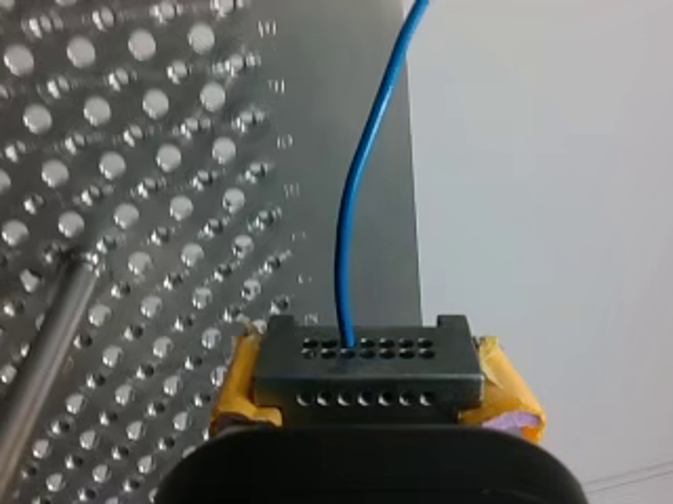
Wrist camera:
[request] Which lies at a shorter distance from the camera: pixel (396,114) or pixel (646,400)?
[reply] Pixel (396,114)
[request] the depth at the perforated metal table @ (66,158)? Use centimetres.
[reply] 23.1 cm
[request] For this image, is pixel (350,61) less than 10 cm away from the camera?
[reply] Nope
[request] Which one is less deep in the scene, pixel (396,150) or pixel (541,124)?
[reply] Pixel (396,150)
